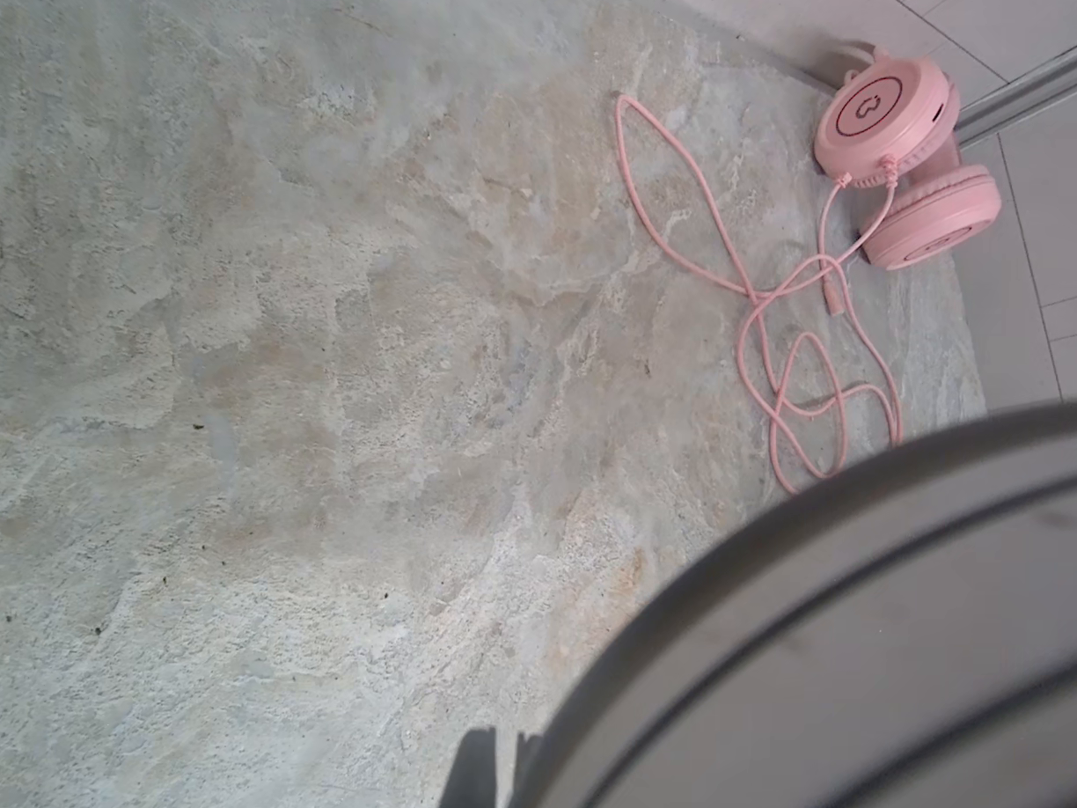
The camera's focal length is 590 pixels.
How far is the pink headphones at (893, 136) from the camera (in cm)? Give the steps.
Real span ≈ 16.2 cm
Edge pixels: (860, 71), (949, 246)
Apparent span = √((949 − 860)² + (246 − 71)²) = 196 px
Depth = focal length × real span / apparent span = 590 × 16.2 / 196 = 48.8 cm
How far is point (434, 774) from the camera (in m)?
0.27
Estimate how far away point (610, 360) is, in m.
0.37
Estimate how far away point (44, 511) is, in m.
0.21
